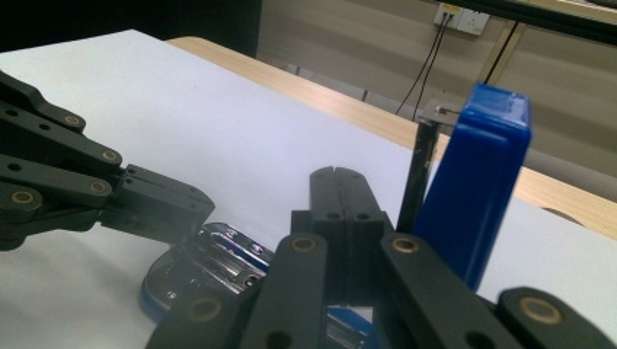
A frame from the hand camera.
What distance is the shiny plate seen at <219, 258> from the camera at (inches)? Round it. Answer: roughly 6 in
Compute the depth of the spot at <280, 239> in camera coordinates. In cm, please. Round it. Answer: roughly 19 cm
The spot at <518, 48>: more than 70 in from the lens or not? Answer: nope
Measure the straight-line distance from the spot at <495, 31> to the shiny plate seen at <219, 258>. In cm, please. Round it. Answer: roughly 130 cm
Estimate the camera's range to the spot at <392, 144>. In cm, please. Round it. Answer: roughly 30 cm
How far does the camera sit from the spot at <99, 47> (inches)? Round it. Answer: roughly 15 in
